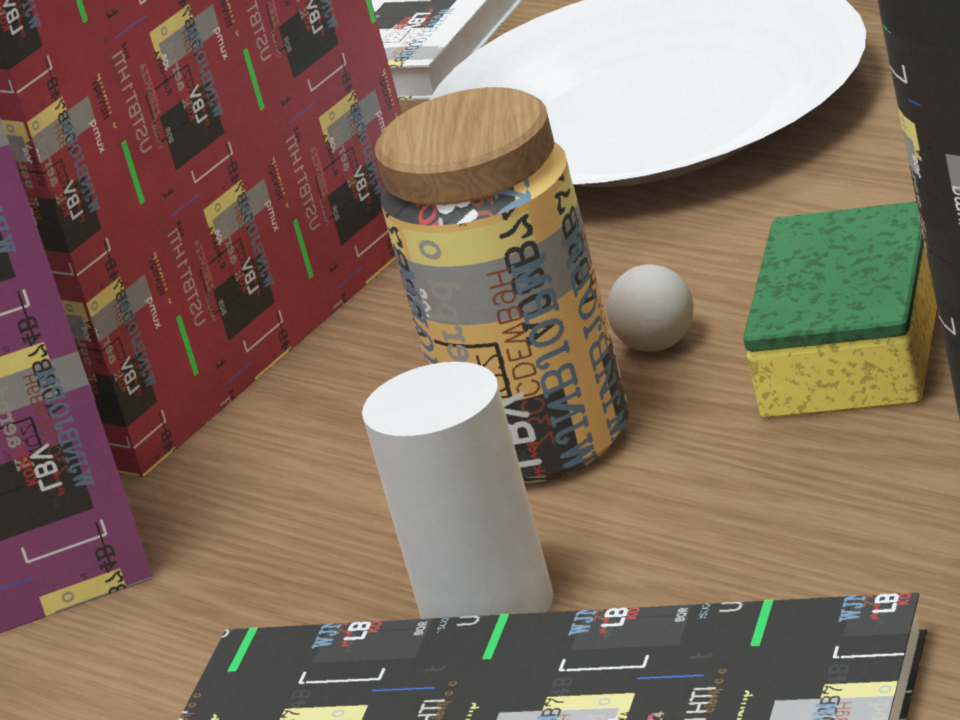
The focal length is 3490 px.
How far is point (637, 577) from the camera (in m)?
1.13
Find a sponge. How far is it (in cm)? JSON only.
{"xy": [841, 312], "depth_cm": 118.0}
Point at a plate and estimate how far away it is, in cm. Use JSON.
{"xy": [669, 77], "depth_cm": 144.6}
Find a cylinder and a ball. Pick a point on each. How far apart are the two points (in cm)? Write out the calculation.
Cylinder: at (457, 493), depth ≈ 108.9 cm
Ball: at (650, 308), depth ≈ 123.6 cm
Offset across the image ≈ 9.0 cm
Depth offset = 123.6 − 108.9 = 14.7 cm
Straight-line distance = √(offset across the image² + depth offset²) = √(9.0² + 14.7²) = 17.2 cm
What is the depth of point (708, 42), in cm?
146.1
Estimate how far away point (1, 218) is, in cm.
112.9
